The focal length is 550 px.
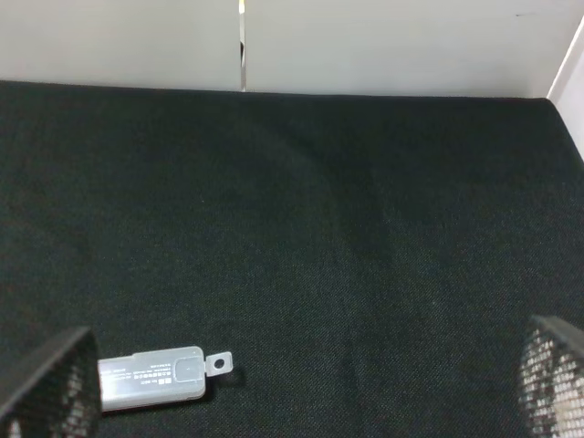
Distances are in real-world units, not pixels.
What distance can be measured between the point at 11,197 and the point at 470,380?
0.43 metres

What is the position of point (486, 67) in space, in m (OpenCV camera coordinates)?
(0.233, -0.184, 0.679)

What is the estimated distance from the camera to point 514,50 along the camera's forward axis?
2.184 ft

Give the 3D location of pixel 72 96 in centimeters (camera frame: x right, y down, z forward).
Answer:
(-24.9, -13.9, 63.2)

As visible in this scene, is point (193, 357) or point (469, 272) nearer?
point (193, 357)

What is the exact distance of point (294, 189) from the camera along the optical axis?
1.808 ft

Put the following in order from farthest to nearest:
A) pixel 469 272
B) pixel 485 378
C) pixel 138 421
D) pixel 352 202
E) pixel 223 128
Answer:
pixel 223 128 → pixel 352 202 → pixel 469 272 → pixel 485 378 → pixel 138 421

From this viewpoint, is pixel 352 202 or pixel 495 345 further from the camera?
pixel 352 202

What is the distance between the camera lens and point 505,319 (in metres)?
0.46

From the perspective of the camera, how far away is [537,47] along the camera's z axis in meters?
0.67

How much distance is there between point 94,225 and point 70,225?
20mm

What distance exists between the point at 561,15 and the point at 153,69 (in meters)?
0.47

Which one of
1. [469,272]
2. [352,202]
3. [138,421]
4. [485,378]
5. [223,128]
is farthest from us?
[223,128]

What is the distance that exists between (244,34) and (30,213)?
0.30 m

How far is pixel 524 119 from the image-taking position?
2.165ft

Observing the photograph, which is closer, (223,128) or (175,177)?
(175,177)

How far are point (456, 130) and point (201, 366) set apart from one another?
0.40 metres

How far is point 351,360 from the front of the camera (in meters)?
0.42

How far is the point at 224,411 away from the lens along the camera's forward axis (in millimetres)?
390

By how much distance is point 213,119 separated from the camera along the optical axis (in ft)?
2.04

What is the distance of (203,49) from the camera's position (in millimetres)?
638

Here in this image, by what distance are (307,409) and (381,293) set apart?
12.2 cm

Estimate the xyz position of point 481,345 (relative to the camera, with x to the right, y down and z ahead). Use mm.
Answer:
(148, 99, 441)
